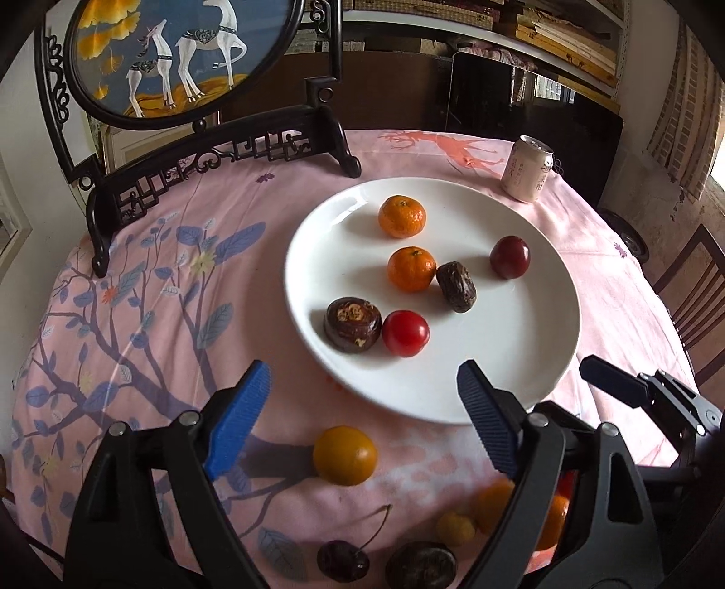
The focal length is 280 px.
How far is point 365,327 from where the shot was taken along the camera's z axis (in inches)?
7.03

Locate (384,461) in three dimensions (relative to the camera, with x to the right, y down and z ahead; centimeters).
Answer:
(1.3, 10.8, 14.9)

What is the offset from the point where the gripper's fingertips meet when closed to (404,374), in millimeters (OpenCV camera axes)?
(28, 24, 50)

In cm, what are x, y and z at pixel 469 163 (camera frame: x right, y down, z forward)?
(17.9, -20.8, 41.1)

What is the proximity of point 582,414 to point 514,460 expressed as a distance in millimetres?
176

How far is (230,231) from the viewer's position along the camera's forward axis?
0.890ft

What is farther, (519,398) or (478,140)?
(478,140)

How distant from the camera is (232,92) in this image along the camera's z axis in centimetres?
25.4

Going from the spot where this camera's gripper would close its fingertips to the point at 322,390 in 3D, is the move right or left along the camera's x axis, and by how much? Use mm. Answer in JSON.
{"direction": "left", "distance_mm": 27}

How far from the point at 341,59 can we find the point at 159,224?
1.074 feet

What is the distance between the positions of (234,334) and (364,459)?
13.3cm

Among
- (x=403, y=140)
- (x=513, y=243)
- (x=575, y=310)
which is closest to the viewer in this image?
(x=575, y=310)

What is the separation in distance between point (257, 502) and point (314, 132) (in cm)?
42.5

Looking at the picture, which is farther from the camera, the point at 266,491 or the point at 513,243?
the point at 513,243

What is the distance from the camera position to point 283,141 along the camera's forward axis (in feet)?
1.142

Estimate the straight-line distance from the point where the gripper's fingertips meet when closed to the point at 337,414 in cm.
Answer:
6.2

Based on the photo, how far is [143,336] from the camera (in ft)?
0.628

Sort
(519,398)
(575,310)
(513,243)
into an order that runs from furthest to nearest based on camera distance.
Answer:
(513,243)
(575,310)
(519,398)

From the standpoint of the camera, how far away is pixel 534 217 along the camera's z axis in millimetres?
324

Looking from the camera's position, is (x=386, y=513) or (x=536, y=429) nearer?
(x=536, y=429)

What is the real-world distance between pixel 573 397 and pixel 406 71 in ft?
3.418

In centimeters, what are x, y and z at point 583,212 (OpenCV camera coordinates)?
(36.0, -12.2, 33.7)

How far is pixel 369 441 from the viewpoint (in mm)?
136

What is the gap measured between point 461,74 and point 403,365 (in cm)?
304.3

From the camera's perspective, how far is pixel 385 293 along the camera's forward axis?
226 millimetres

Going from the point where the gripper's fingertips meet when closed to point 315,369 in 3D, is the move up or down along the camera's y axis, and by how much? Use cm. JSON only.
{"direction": "down", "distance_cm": 2.2}

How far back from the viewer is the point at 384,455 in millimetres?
152
